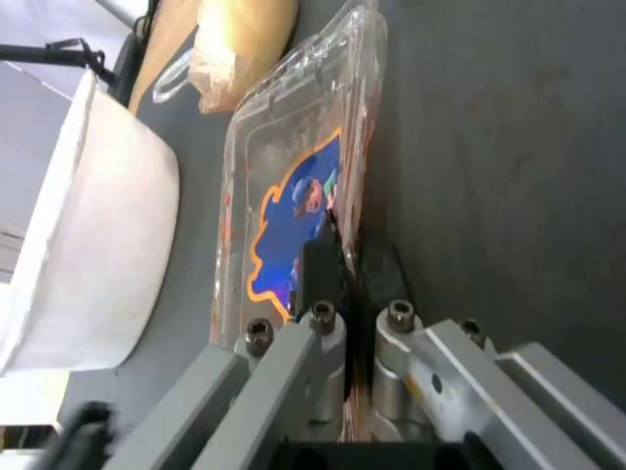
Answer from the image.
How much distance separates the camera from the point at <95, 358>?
26.1 cm from the camera.
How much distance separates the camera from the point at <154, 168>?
28.8 cm from the camera.
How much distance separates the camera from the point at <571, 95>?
10.0 cm from the camera.
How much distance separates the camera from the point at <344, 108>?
15.2 cm from the camera.
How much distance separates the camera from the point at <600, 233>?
8.8 cm from the camera.
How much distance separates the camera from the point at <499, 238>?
10.5 cm from the camera.
